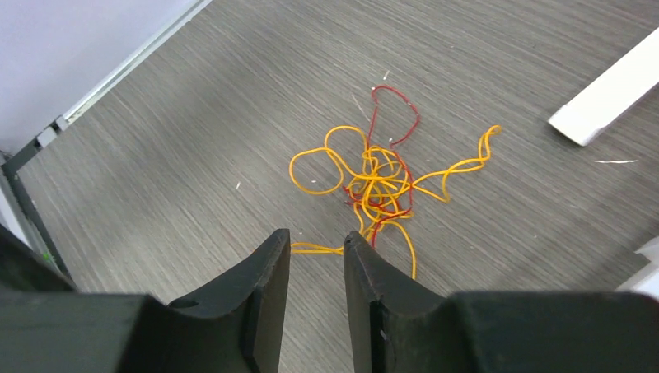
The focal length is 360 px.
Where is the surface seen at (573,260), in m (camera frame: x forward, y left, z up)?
(0.237, -0.162, -0.049)

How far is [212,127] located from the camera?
0.348 metres

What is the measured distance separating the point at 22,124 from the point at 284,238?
1.620ft

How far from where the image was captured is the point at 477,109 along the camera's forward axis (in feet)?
0.966

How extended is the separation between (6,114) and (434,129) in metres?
0.499

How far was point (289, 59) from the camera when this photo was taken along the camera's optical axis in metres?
0.361

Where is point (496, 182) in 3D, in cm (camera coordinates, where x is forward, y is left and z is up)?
(26.8, -12.5, 0.3)

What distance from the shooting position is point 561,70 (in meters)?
0.292

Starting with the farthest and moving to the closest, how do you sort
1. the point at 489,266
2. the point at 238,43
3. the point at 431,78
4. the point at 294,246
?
the point at 238,43, the point at 431,78, the point at 294,246, the point at 489,266

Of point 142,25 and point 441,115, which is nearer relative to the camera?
point 441,115

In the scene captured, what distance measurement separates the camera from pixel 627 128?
26.2 cm

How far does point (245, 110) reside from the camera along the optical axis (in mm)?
348

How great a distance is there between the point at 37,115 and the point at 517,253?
56.1cm

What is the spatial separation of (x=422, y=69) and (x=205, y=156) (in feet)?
0.705

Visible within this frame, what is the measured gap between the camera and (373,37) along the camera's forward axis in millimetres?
348

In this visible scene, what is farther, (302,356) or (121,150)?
(121,150)

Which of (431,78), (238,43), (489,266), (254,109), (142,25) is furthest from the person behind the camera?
(142,25)

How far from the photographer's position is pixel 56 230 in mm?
342

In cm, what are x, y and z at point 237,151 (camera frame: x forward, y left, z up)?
(33.1, 8.5, 3.2)

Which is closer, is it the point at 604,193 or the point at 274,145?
the point at 604,193

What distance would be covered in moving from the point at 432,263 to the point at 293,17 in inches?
11.43

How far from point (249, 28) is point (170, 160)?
16.9 cm

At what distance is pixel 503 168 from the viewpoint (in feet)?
0.889
